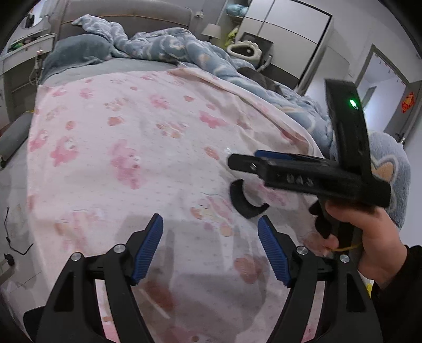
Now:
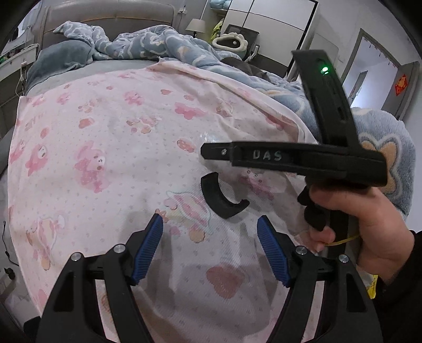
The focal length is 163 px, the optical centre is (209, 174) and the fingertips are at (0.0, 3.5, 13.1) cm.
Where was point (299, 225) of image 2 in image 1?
[305, 229]
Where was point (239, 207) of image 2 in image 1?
[259, 209]
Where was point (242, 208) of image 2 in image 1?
[262, 210]
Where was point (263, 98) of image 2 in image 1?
[280, 115]
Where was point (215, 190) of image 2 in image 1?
[239, 194]
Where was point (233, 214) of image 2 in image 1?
[254, 215]
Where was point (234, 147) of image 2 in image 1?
[267, 168]
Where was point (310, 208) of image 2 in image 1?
[320, 218]
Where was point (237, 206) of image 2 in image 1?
[258, 208]
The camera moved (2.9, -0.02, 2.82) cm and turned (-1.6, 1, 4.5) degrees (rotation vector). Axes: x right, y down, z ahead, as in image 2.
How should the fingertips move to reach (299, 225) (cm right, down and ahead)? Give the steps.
In image 1: (305, 229)
Lens distortion: too large to triangulate
Depth: about 15.9 cm
Right of the camera: about 10.3 cm
Down from the camera: about 5.8 cm
Offset = (right, down, depth) - fingertips = (10.3, 5.8, 15.9) - (0.0, 3.5, 13.1) = (10.3, 2.3, 2.8) cm
Between the fingers? no
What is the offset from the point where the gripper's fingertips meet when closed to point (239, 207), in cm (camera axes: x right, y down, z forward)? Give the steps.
In image 1: (259, 209)
Lens distortion: too large to triangulate
Depth: about 14.3 cm
Right of the camera = (x - centre x) * depth / focal length = (239 - 209) * 14.3 / 163 = 2.6 cm
Down from the camera = (y - centre y) * depth / focal length = (207 - 174) * 14.3 / 163 = 2.9 cm
Offset = (right, down, depth) - fingertips = (2.6, 2.9, 14.3) - (0.0, 3.5, 13.1) = (2.6, -0.6, 1.2) cm
Between the fingers? maybe
